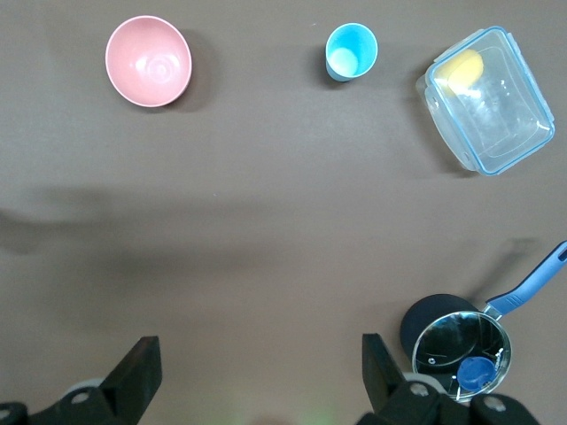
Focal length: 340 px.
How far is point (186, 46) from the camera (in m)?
0.534
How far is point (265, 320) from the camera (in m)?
0.665
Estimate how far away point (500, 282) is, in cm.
64.9
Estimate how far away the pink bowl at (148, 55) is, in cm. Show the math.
Actual span: about 13.4 cm
Edge pixels: (105, 61), (191, 61)
Apparent span = 191 - 105 = 86 px
Distance from the camera = focal length * actual span / apparent span = 340 * 13.4 / 86 = 53.0 cm
